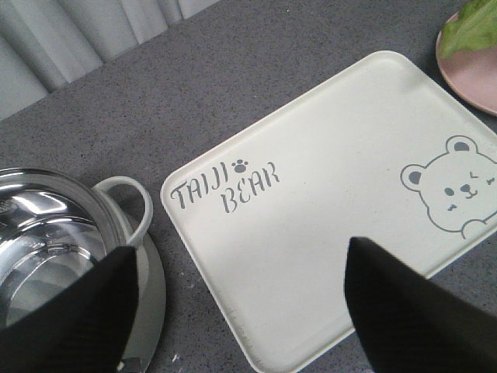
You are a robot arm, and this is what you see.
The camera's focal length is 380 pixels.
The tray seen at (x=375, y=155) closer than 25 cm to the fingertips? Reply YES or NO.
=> NO.
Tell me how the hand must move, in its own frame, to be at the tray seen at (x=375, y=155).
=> Right by 17.2 cm; down by 8.7 cm; forward by 34.3 cm.
